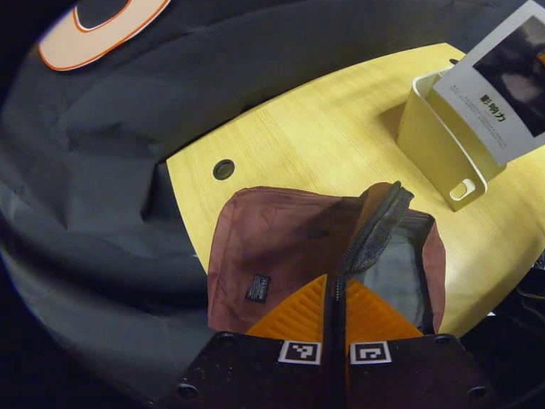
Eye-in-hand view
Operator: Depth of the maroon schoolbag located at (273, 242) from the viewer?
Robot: 37.3 centimeters
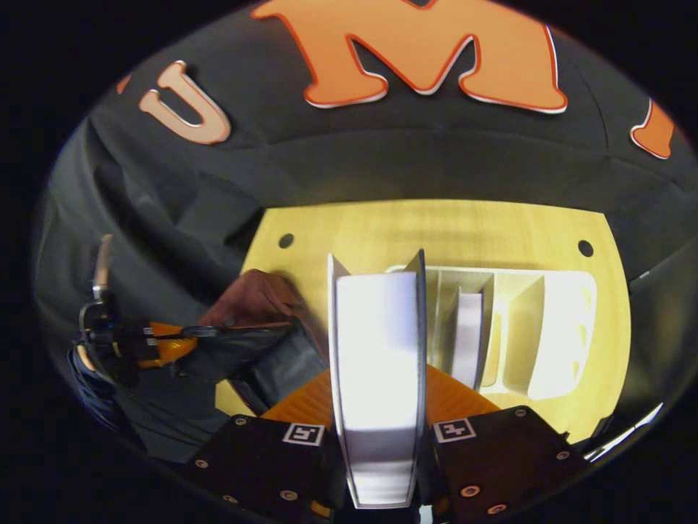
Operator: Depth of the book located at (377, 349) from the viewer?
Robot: 9.8 centimeters
